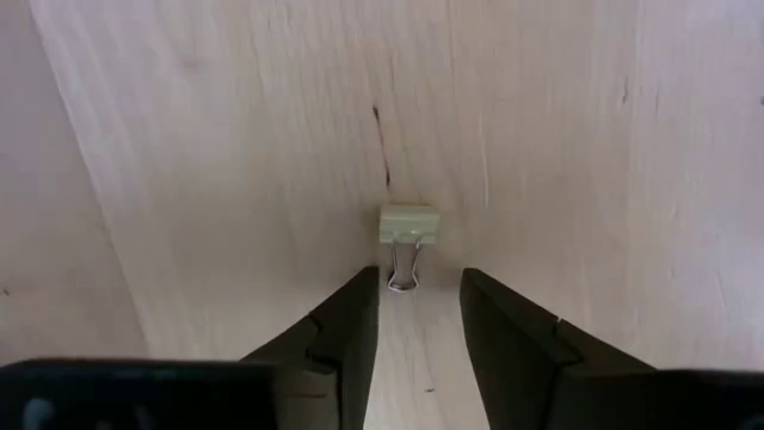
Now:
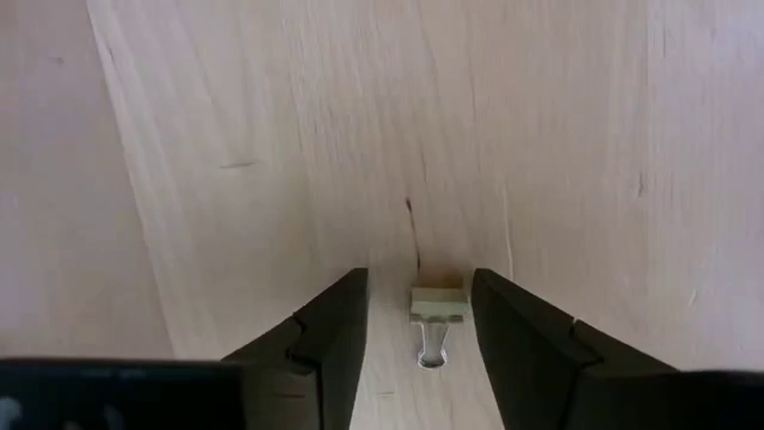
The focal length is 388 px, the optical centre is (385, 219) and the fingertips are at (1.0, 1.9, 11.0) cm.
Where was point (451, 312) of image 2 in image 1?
[422, 230]
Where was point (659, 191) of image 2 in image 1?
[644, 98]
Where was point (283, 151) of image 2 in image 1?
[234, 51]
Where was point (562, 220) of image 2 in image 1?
[543, 134]
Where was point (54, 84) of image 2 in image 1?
out of view
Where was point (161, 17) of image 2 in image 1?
out of view
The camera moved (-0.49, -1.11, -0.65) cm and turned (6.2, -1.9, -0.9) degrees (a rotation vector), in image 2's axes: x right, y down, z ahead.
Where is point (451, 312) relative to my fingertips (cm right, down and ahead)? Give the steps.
In image 1: (422, 230)
Lens distortion: small
Corrected for the turn = (422, 230) rotated by (-6.2, 1.9, 0.9) degrees = (435, 273)
Parallax in y = 273 - 312 = -39 px
Pixels from centre = 273 - 219 = 54 px
Depth = (focal length * move down - pixels from centre * move ahead) / parallax = (388 * (-1.11) - 54 * (-0.65)) / (-39) = (-430.68 - (-35.1)) / (-39) = -395.58 / (-39) = 10.1 cm
Right of the camera = (x - centre x) * depth / focal length = (451 - 385) * 10.1 / 388 = 1.7 cm
Down from the camera = (y - centre y) * depth / focal length = (312 - 219) * 10.1 / 388 = 2.4 cm
Offset = (right, down, depth) - fingertips = (1.7, 2.4, 10.1) - (1.0, 1.9, 11.0) = (0.7, 0.5, -0.9) cm
Between the fingers? yes
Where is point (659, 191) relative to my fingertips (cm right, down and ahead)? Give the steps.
In image 1: (644, 98)
Lens distortion: small
Corrected for the turn = (644, 98) rotated by (-6.2, 1.9, 0.9) degrees = (657, 145)
Parallax in y = 145 - 191 = -46 px
Pixels from centre = 145 - 219 = -74 px
Depth = (focal length * move down - pixels from centre * move ahead) / parallax = (388 * (-1.11) - (-74) * (-0.65)) / (-46) = (-430.68 - 48.1) / (-46) = -478.78 / (-46) = 10.4 cm
Right of the camera = (x - centre x) * depth / focal length = (659 - 385) * 10.4 / 388 = 7.3 cm
Down from the camera = (y - centre y) * depth / focal length = (191 - 219) * 10.4 / 388 = -0.8 cm
Offset = (right, down, depth) - fingertips = (7.3, -0.8, 10.4) - (1.0, 1.9, 11.0) = (6.3, -2.7, -0.6) cm
Between the fingers? no
